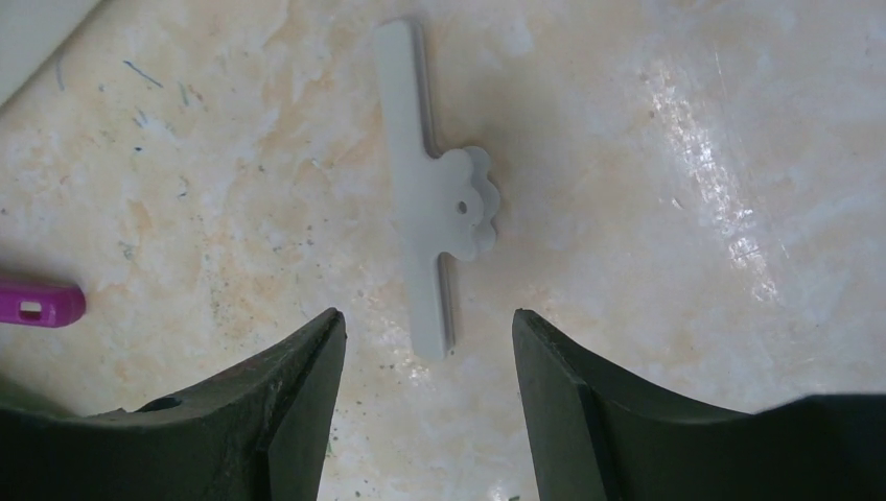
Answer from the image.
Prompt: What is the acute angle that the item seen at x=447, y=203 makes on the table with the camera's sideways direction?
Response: 84°

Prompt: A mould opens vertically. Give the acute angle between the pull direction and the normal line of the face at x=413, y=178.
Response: 22°

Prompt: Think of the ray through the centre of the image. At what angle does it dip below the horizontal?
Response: 68°

